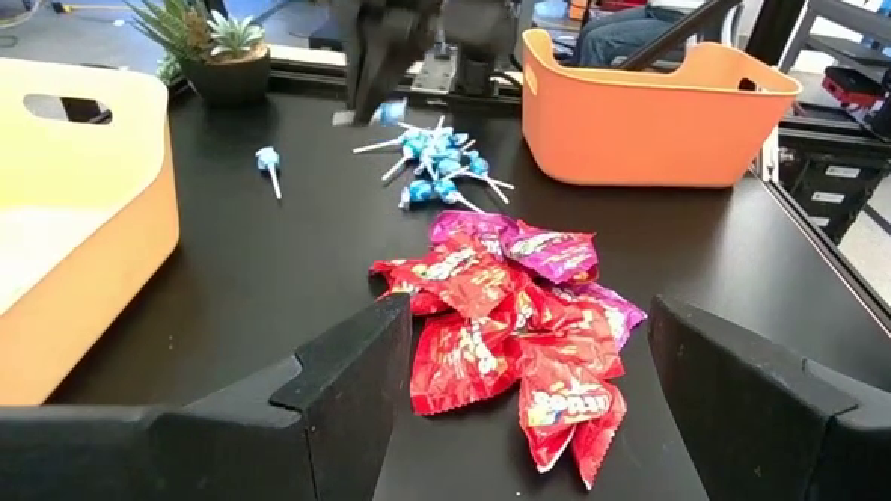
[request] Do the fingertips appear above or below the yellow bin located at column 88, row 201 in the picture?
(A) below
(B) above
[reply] A
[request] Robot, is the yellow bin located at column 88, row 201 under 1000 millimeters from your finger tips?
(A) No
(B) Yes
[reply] B
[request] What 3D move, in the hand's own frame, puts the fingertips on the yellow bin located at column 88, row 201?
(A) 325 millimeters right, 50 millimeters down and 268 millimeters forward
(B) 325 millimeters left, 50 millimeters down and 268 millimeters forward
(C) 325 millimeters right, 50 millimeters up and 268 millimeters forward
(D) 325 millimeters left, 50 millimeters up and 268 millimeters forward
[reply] B
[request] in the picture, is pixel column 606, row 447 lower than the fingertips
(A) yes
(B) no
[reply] A
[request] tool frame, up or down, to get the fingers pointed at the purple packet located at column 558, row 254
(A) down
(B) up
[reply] A
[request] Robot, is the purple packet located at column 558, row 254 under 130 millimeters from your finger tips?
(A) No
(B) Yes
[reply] A
